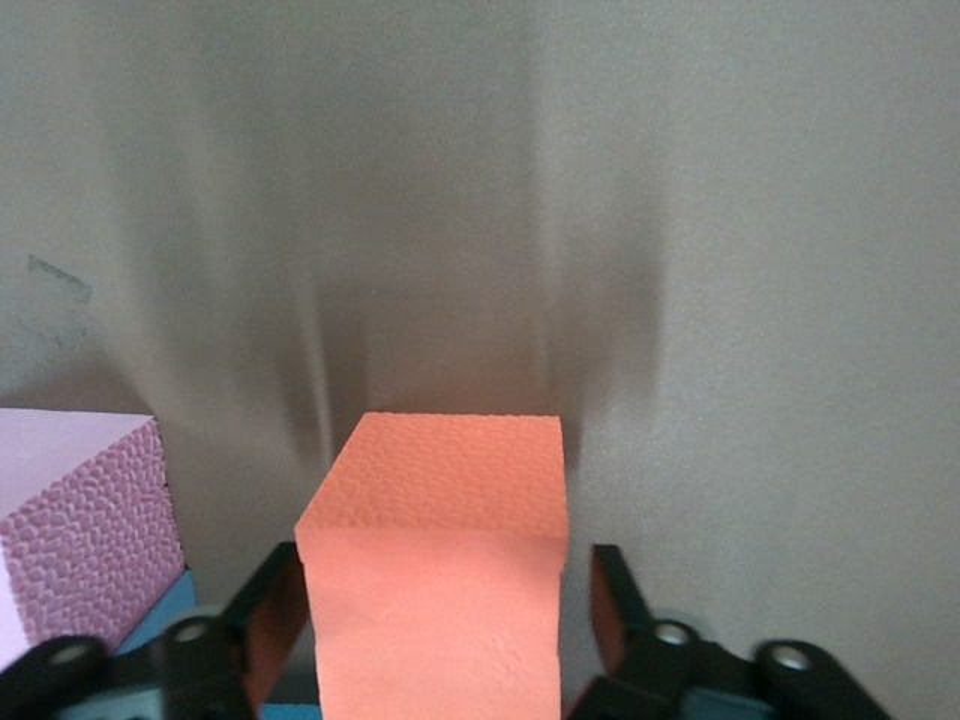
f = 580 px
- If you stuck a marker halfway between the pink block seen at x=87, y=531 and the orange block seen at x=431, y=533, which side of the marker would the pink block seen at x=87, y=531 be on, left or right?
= left
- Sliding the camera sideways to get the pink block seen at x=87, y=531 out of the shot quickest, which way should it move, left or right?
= right
